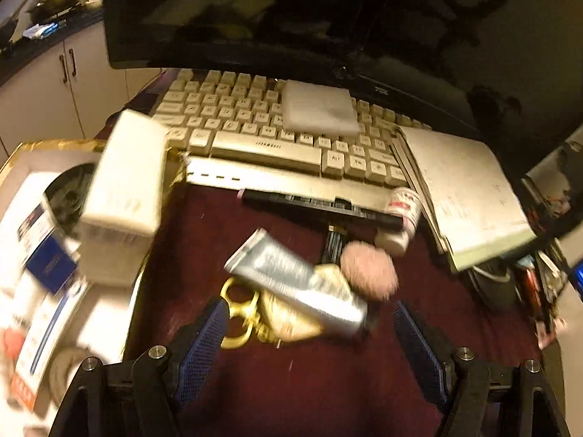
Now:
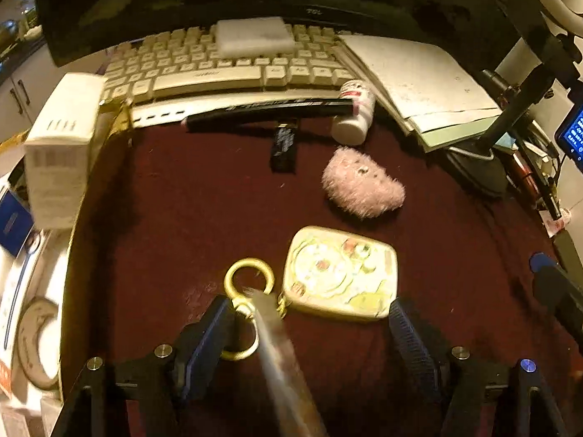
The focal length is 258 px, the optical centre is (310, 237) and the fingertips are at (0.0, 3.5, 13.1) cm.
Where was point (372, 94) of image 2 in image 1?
[419, 206]
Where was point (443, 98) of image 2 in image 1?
[479, 211]
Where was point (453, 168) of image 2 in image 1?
[470, 284]
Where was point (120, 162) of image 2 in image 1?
[172, 219]
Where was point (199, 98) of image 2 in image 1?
[256, 167]
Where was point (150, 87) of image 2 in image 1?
[209, 141]
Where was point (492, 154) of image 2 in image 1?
[508, 274]
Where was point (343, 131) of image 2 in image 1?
[386, 243]
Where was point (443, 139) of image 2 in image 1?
[470, 260]
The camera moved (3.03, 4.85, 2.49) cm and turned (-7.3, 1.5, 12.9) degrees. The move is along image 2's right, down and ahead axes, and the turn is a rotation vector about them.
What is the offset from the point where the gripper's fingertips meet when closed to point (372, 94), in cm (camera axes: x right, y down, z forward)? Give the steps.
Match in image 1: (419, 206)
Lens distortion: too large to triangulate
Depth by eye ~ 20.4 cm
Right of the camera ~ 5.6 cm
Down from the camera ~ -13.0 cm
From the fingertips = (right, down, depth) - fingertips = (5.6, -13.0, 20.4) - (0.0, 3.5, 13.1) = (5.6, -16.5, 7.3) cm
Between the fingers? no
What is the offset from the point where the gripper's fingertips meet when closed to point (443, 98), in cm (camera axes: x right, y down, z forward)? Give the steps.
Match in image 1: (479, 211)
Lens distortion: too large to triangulate
Depth by eye ~ 22.3 cm
Right of the camera ~ 14.5 cm
Down from the camera ~ -15.2 cm
From the fingertips = (right, down, depth) - fingertips = (14.5, -15.2, 22.3) - (0.0, 3.5, 13.1) = (14.5, -18.7, 9.2) cm
Between the fingers? no
